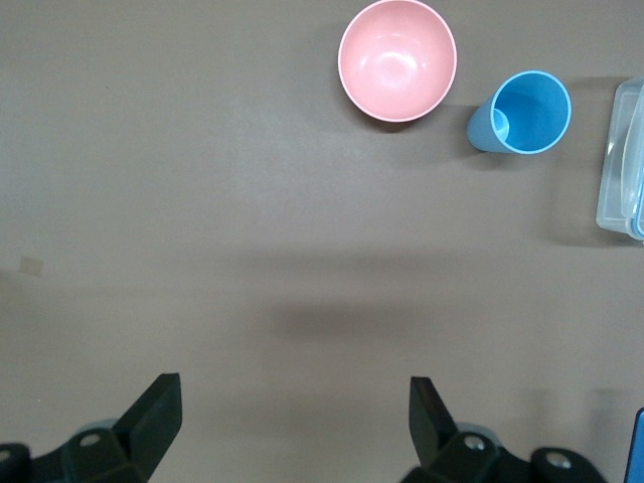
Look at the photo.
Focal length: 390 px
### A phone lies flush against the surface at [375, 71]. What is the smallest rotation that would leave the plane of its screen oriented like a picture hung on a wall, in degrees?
80 deg

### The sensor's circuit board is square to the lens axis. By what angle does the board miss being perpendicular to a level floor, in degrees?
82 deg

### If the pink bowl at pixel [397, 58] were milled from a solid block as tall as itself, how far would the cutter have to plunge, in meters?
0.039 metres

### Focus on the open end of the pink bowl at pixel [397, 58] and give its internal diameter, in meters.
0.126 metres

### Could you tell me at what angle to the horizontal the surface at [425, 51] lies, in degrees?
43 deg

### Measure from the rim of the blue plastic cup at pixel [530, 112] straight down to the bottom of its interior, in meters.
0.101 metres

